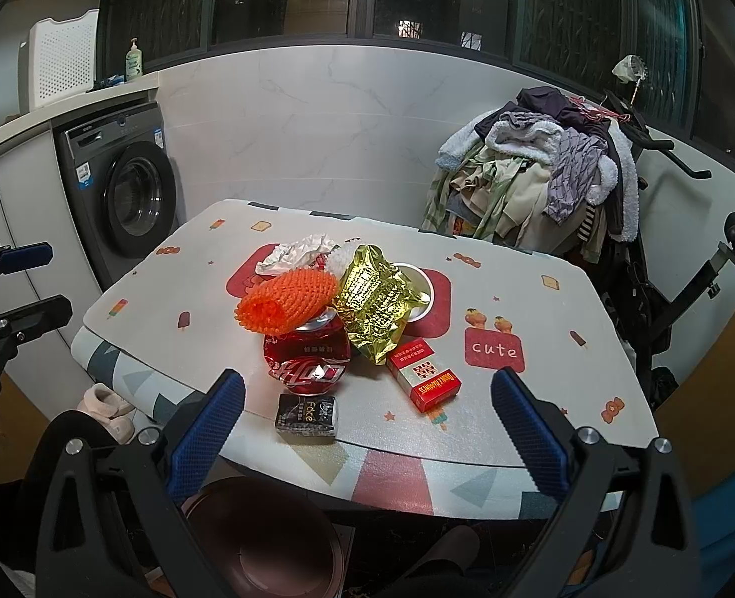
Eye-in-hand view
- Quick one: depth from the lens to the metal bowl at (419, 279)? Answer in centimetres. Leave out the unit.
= 43
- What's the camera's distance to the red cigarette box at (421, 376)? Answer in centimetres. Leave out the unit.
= 35
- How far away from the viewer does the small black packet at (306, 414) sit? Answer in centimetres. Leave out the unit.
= 31
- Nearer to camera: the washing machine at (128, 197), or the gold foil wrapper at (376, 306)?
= gold foil wrapper
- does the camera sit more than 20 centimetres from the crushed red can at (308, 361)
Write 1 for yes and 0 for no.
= 1
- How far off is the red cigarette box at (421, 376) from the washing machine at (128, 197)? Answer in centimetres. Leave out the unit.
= 134
